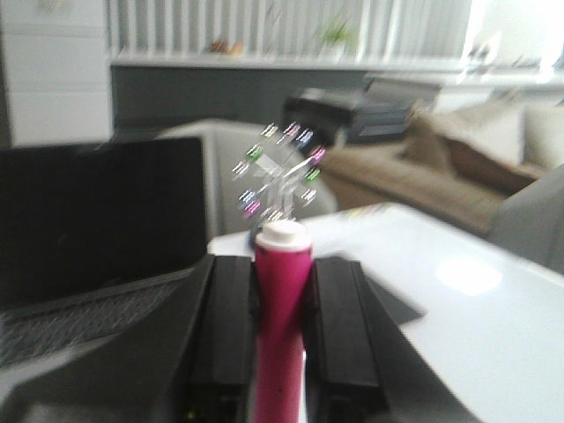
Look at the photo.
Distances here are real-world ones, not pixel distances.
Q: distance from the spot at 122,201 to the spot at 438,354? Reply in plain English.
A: Looks like 461 mm.
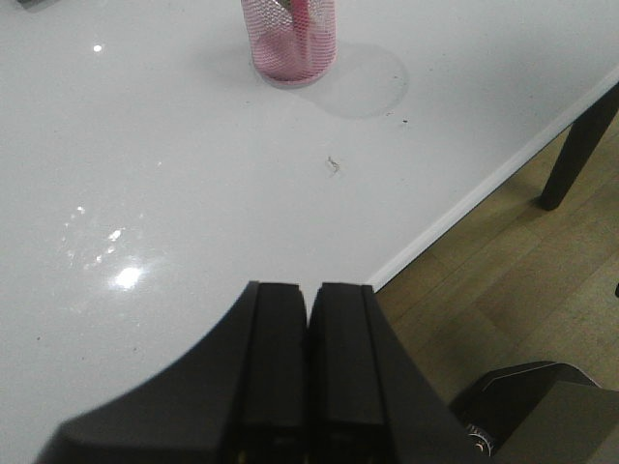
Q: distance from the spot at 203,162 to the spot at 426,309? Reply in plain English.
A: Looks like 791 mm.
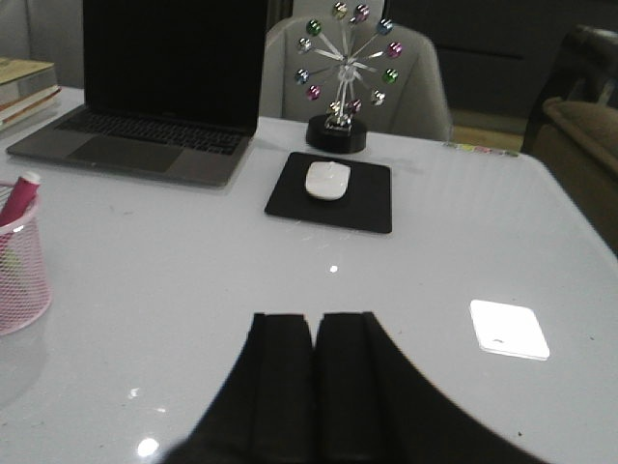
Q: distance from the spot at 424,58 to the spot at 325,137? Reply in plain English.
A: Looks like 292 mm.
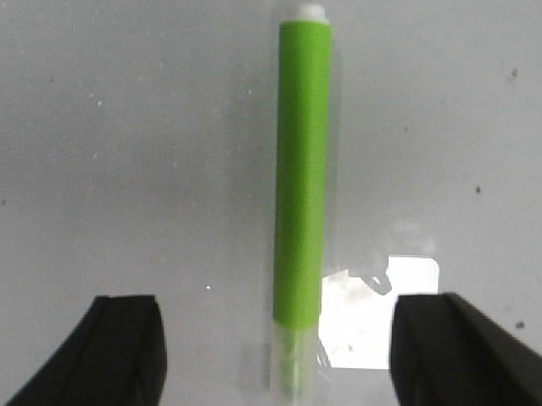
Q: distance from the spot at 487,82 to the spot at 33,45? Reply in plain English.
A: Looks like 147 mm.
